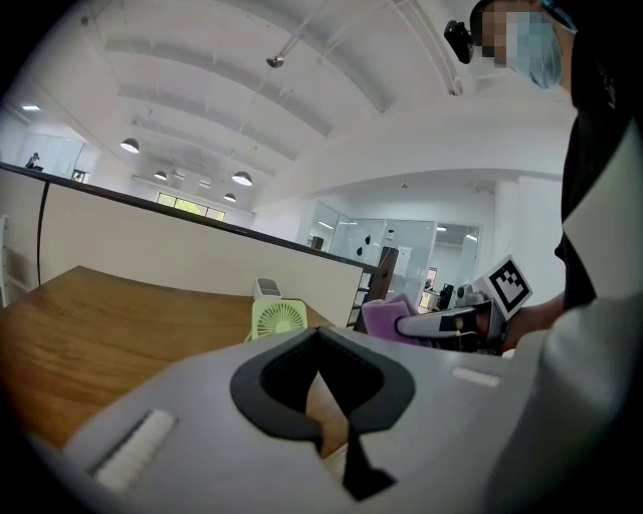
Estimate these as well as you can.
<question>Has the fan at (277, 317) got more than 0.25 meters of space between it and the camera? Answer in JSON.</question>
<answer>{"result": true}</answer>
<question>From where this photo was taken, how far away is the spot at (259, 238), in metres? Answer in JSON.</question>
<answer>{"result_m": 0.62}</answer>
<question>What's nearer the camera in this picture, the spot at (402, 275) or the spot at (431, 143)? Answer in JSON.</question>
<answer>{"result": "spot at (431, 143)"}</answer>
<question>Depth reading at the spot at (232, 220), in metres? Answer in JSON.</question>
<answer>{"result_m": 5.15}</answer>
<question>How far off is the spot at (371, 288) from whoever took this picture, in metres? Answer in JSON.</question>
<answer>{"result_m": 1.49}</answer>
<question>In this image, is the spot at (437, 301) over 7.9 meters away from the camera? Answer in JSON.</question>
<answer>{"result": false}</answer>
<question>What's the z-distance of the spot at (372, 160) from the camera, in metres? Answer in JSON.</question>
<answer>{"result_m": 2.03}</answer>
